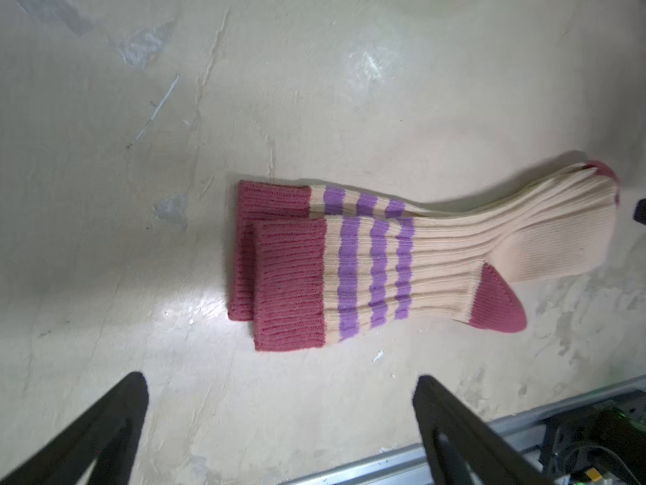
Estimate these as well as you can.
camera-to-surface at (0, 408) distance - 4 inches
the surface at (205, 251) z distance from camera - 5 inches
the surface at (8, 327) distance to camera - 4 inches
3D distance between the surface at (258, 104) and the surface at (385, 210) - 4 inches
d(the surface at (8, 327), the surface at (63, 32)) - 5 inches
range to the surface at (63, 32) - 4 inches
deeper object, the surface at (385, 210) vs the surface at (258, 104) - the surface at (385, 210)
